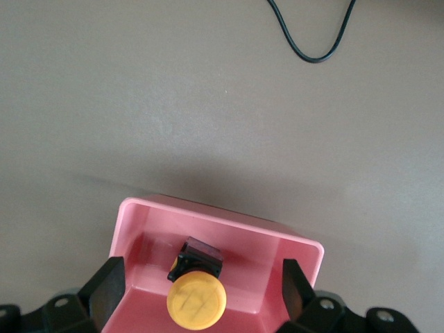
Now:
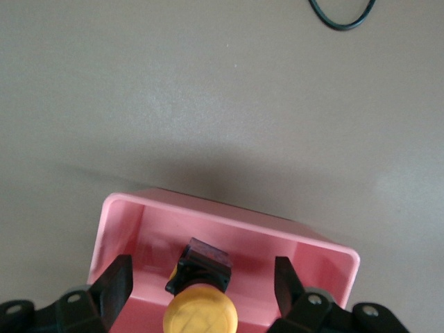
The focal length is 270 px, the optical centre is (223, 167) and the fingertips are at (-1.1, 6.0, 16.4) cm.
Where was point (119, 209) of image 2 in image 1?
[131, 211]
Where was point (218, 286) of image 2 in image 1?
[211, 273]
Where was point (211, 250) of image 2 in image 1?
[206, 247]
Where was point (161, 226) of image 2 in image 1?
[163, 226]
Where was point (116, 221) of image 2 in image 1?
[129, 221]
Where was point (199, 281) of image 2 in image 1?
[196, 269]
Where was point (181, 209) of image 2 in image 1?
[181, 212]
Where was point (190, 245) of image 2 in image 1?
[188, 242]
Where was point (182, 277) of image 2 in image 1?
[182, 268]
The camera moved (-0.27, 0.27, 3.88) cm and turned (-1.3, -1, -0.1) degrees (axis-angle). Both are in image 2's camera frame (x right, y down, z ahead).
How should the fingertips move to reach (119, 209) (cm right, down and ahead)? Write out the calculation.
In image 1: (131, 211)
Lens distortion: small
Corrected for the turn = (131, 211) rotated by (1.3, 1, 0.1) degrees = (136, 204)
Disparity in x = 136 − 119 = 17 px
Pixels from centre = 136 − 223 = -87 px
Depth = (focal length × move right − pixels from centre × move ahead) / disparity = (270 × (-0.27) − (-87) × 3.88) / 17 = (-72.9 − (-337.56)) / 17 = 264.66 / 17 = 15.6 cm
Right of the camera = (x − centre x) × depth / focal length = (119 − 223) × 15.6 / 270 = -6.0 cm
Down from the camera = (y − centre y) × depth / focal length = (209 − 167) × 15.6 / 270 = 2.4 cm
From the fingertips = (right, down, depth) − fingertips = (-6.0, 2.4, 15.6) − (-1.1, 6.0, 16.4) = (-4.9, -3.6, -0.8) cm
Between the fingers? no
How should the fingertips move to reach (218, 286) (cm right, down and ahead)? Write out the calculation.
In image 1: (211, 273)
Lens distortion: small
Corrected for the turn = (211, 273) rotated by (1.3, 1, 0.1) degrees = (216, 266)
Disparity in y = 266 − 286 = -20 px
Pixels from centre = 266 − 167 = 99 px
Depth = (focal length × move down − pixels from centre × move ahead) / disparity = (270 × 0.27 − 99 × 3.88) / (-20) = (72.9 − 384.12) / (-20) = -311.22 / (-20) = 15.6 cm
Right of the camera = (x − centre x) × depth / focal length = (218 − 223) × 15.6 / 270 = -0.3 cm
Down from the camera = (y − centre y) × depth / focal length = (286 − 167) × 15.6 / 270 = 6.9 cm
From the fingertips = (right, down, depth) − fingertips = (-0.3, 6.9, 15.6) − (-1.1, 6.0, 16.4) = (0.8, 0.9, -0.8) cm
Between the fingers? yes
